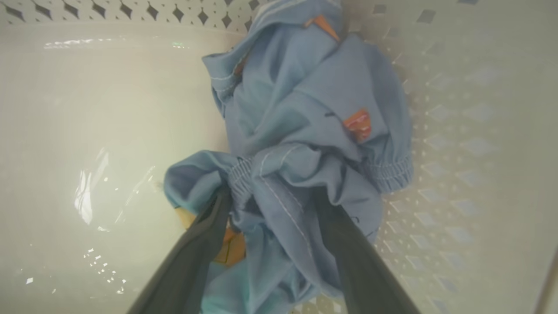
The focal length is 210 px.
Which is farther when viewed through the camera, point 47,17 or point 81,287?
point 81,287

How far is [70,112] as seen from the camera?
0.119 m

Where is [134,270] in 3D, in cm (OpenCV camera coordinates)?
(-10.0, 8.4, 14.6)

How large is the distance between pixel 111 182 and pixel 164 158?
0.036 meters

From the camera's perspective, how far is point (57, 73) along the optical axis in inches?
4.46

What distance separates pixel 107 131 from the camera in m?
0.127

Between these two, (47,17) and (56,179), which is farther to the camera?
(56,179)

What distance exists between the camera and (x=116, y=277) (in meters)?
0.143

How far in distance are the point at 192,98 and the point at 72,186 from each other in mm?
92

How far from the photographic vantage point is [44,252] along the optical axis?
0.432 ft

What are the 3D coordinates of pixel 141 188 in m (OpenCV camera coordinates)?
(-0.090, 0.025, 0.139)

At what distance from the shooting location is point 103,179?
13.2 cm

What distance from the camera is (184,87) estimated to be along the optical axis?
13.2cm

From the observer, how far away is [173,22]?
0.385 ft

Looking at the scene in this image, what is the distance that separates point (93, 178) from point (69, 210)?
0.027 m

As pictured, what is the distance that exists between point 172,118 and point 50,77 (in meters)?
0.068

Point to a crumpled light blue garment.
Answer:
(305,130)
